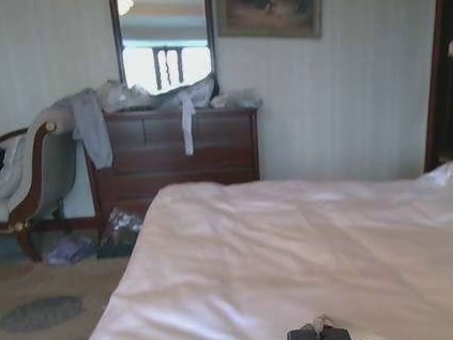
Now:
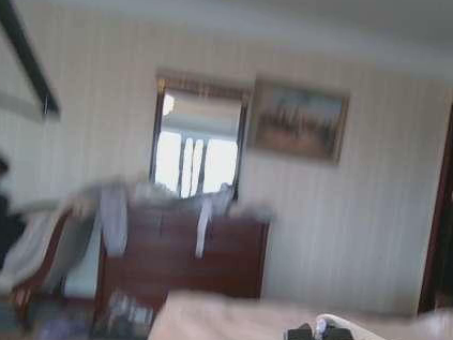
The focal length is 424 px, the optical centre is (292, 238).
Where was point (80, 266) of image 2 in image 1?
[74, 186]
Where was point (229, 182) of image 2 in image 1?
[207, 73]
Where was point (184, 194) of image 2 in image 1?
[162, 92]
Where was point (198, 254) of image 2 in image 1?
[189, 153]
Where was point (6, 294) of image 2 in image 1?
[5, 222]
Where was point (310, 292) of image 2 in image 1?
[311, 178]
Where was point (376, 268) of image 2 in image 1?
[376, 143]
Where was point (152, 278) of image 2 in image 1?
[147, 186]
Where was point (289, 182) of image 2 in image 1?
[271, 63]
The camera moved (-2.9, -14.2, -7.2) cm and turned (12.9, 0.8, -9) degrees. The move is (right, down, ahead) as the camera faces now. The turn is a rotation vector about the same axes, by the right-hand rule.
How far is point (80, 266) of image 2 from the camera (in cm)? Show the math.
Same point in image 1: (74, 186)
Lens distortion: small
Corrected for the turn = (74, 186) rotated by (-12.9, -0.8, 9) degrees = (72, 248)
Shift in y = 248 − 266 = -18 px
Pixels from centre = 248 − 238 = 10 px
Depth = (focal length × move down − pixels from centre × move ahead) ÷ shift = (424 × (-14.2) − 10 × (-7.2)) ÷ (-18) = (-6020.8 − (-72)) ÷ (-18) = -5948.8 ÷ (-18) = 330.5 cm
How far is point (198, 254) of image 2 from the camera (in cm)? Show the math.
Same point in image 1: (189, 153)
Lens distortion: small
Corrected for the turn = (189, 153) rotated by (-12.9, -0.8, 9) degrees = (192, 234)
Shift in y = 234 − 254 = -20 px
Pixels from centre = 234 − 238 = -4 px
Depth = (focal length × move down − pixels from centre × move ahead) ÷ shift = (424 × (-14.2) − (-4) × (-7.2)) ÷ (-20) = (-6020.8 − 28.8) ÷ (-20) = -6049.6 ÷ (-20) = 302.5 cm
